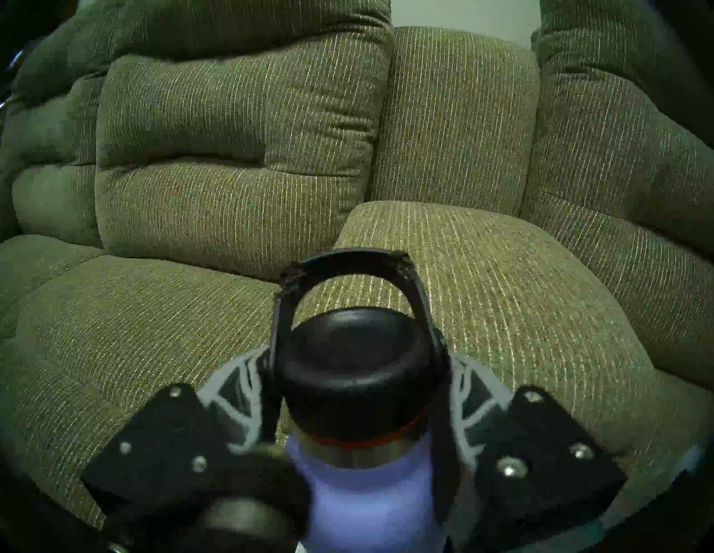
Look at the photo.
distance camera to the lavender flask = 7.1 cm
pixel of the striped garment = striped garment not found
